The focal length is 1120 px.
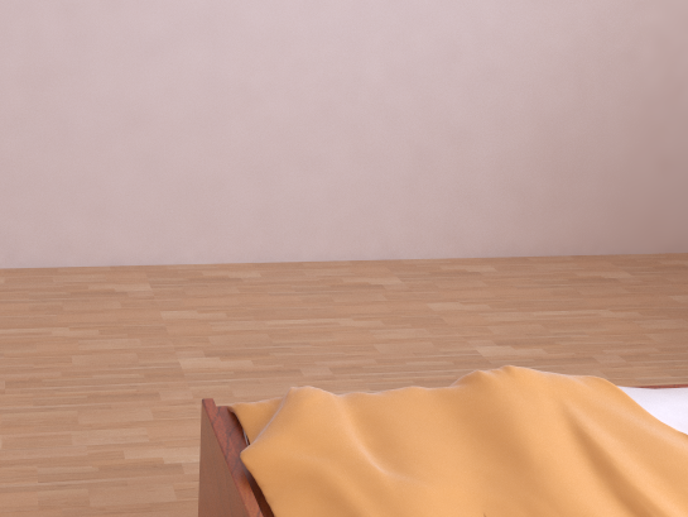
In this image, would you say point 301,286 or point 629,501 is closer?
point 629,501

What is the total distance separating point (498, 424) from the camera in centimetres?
183

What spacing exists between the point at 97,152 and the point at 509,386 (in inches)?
76.6

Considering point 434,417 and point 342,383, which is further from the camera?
point 342,383

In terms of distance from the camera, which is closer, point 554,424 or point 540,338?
point 554,424

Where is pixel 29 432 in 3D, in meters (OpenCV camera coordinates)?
(-0.69, 0.38, 2.42)

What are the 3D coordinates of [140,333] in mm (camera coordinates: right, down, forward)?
(-557, 205, 3050)

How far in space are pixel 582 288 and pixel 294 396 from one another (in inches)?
79.5

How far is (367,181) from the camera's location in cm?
379

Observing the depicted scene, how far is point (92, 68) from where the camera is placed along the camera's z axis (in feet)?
11.2

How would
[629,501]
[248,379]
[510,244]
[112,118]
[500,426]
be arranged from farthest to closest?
[510,244] → [112,118] → [248,379] → [500,426] → [629,501]

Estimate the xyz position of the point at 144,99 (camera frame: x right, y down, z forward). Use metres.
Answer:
(-0.63, -0.50, 3.49)

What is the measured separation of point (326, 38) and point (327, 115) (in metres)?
0.25

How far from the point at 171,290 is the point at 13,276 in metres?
0.51

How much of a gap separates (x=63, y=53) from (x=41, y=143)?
0.29 m

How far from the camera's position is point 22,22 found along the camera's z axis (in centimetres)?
331

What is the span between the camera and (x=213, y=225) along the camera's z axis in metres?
3.67

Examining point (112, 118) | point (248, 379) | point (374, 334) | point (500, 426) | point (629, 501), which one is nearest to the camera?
point (629, 501)

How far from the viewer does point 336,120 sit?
3691 mm

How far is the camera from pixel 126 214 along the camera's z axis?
3579 mm

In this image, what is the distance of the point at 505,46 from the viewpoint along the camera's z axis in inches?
149

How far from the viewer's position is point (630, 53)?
12.9ft

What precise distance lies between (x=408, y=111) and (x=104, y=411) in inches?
65.0
